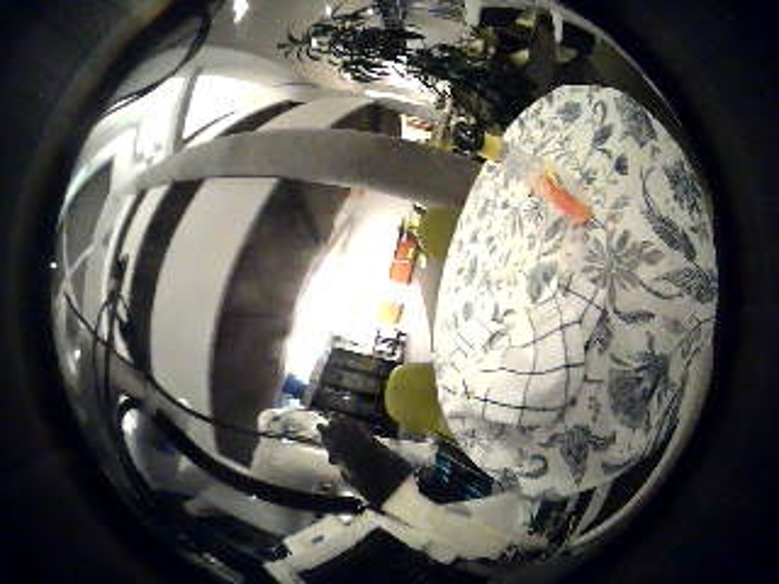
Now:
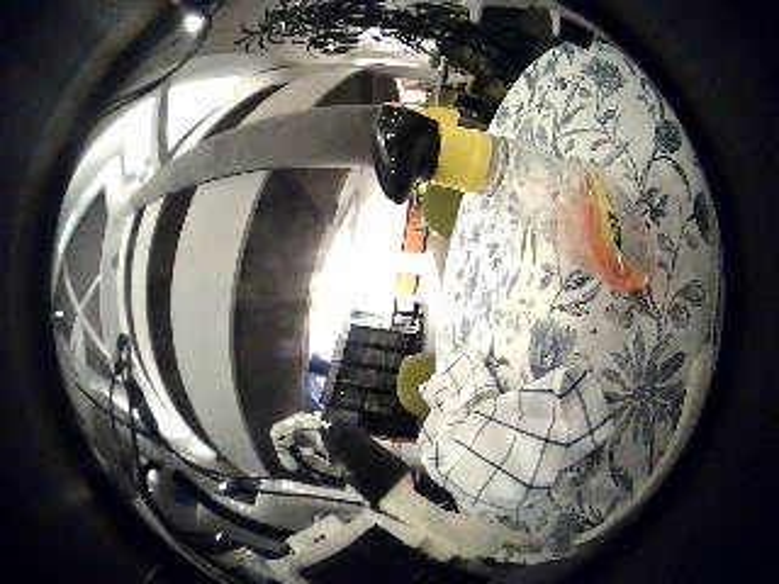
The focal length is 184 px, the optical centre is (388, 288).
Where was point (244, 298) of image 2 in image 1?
[233, 298]
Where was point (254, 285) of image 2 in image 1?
[244, 290]
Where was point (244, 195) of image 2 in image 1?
[250, 199]
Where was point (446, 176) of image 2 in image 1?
[486, 150]
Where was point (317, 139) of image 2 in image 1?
[331, 158]
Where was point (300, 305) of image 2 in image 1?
[286, 317]
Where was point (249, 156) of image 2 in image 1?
[263, 162]
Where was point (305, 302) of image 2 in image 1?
[289, 318]
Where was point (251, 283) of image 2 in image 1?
[242, 288]
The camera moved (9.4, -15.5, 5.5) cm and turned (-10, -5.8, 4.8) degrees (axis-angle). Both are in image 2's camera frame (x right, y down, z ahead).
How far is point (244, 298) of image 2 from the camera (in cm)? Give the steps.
Same point in image 1: (233, 298)
Lens distortion: too large to triangulate
Depth ≈ 158.2 cm
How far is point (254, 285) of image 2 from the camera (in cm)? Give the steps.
Same point in image 1: (244, 290)
Lens distortion: too large to triangulate
Depth ≈ 170.2 cm
